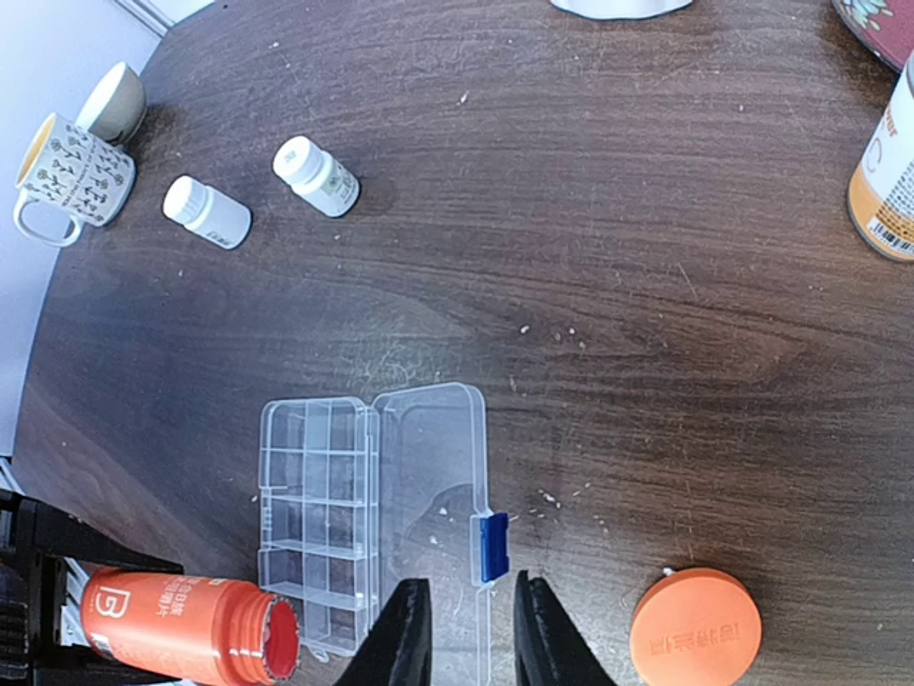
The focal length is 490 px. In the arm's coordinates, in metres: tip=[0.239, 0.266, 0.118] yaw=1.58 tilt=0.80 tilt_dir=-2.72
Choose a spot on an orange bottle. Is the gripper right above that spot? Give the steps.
Orange bottle: at (217, 632)
Going straight down, the gripper lands at: (571, 541)
Gap right in the picture ≈ -0.123 m
Gap up in the picture ≈ -0.040 m
Picture right, in the arm's axes = (cos(yaw), sin(yaw)) = (cos(1.58), sin(1.58)) = (-0.009, 1.000)
Picture up, in the arm's axes = (-sin(yaw), cos(yaw)) = (-1.000, -0.009)
Move = gap right × picture right + gap up × picture up = -0.123 × (-0.009, 1.000) + (-0.040) × (-1.000, -0.009) = (0.041, -0.123) m
Target = tip + move = (0.239, 0.266) + (0.041, -0.123) = (0.280, 0.143) m
Length of the move = √(0.041² + (-0.123)²) = 0.130 m
Lined up (within 0.02 m)? 0.130 ≥ 0.02, so no
